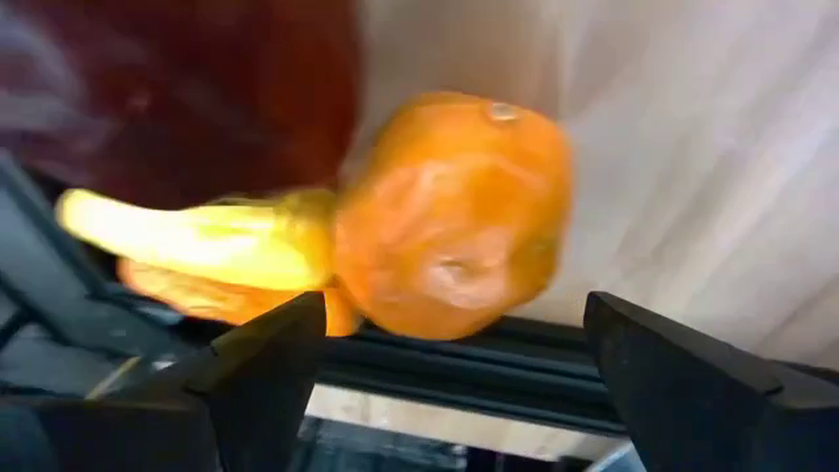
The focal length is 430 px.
To grab the dark red apple near (x=198, y=79) from the side while staying clear of the orange fruit near (x=452, y=216), approach from its right or left side, camera's view?
A. right
B. left
-> B.
Always grabbing the leftmost remaining item in view, which of the orange fruit near (x=452, y=216) or the yellow banana near (x=198, y=236) gets picked second?
A. the orange fruit
B. the yellow banana
-> A.
Coming at the dark red apple near (x=198, y=79) from the side nearest the gripper: is that from the left or right in the image?
A. left
B. right
-> B.
